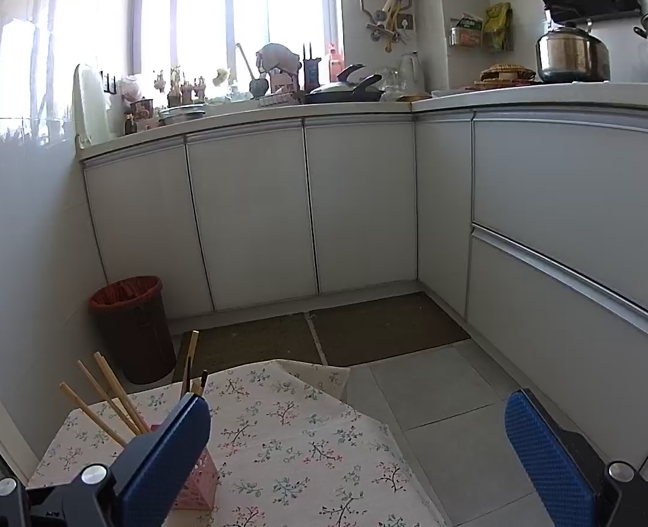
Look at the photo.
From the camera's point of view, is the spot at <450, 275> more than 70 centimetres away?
yes
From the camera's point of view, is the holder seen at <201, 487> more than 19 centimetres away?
yes
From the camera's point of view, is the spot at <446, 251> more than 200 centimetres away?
no
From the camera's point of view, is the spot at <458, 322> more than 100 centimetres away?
yes
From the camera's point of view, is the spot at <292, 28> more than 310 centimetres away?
no
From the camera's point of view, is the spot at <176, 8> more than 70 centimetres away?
yes
